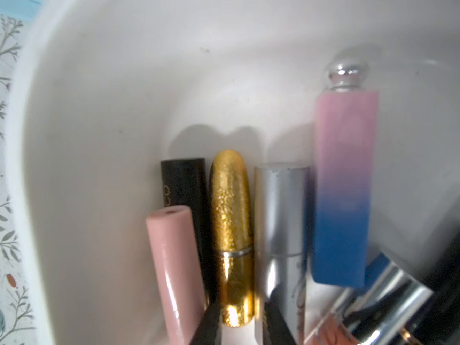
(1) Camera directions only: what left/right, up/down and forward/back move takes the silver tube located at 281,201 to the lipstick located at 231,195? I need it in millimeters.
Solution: 20 to the left, 2 up, 6 forward
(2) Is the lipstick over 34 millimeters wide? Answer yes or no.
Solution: no
